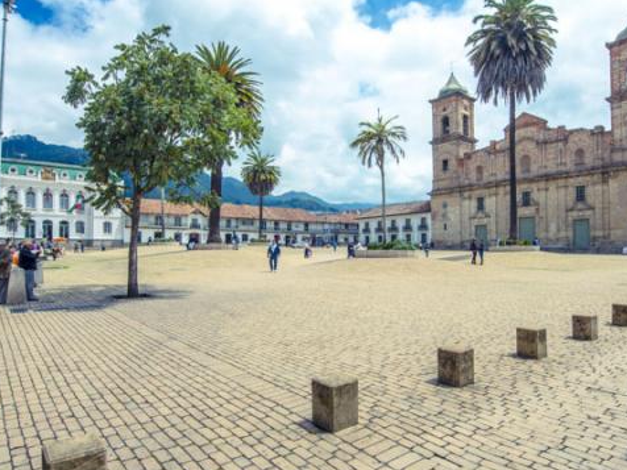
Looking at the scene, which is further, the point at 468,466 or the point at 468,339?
the point at 468,339

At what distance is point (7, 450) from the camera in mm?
4051

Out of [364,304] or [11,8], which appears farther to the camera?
[11,8]

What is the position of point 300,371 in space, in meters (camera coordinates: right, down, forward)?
(-0.15, 1.90, 6.15)

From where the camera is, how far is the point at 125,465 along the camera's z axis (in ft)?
12.3

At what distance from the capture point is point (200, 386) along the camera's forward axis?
5.65m

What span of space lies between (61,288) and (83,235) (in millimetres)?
64237

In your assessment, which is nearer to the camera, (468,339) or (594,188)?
(468,339)

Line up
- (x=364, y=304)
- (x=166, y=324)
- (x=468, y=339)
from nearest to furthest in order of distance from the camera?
1. (x=468, y=339)
2. (x=166, y=324)
3. (x=364, y=304)

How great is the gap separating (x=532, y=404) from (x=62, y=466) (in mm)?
4516

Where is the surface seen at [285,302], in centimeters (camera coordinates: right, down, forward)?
(-78, 196, 1297)

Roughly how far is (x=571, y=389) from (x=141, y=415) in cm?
503

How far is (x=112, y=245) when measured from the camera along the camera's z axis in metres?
74.2

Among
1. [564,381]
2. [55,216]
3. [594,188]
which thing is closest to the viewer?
[564,381]

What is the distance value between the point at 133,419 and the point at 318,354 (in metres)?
3.03

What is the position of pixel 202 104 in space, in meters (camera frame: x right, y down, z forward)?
(-3.16, -3.75, 13.16)

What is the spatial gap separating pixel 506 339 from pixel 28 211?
77.9m

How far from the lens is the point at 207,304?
495 inches

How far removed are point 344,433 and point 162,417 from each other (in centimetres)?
192

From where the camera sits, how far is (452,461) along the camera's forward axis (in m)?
3.64

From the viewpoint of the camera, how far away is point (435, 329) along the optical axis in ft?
28.9

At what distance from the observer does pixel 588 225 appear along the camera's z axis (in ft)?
168

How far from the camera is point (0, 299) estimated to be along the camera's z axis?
13.2 metres
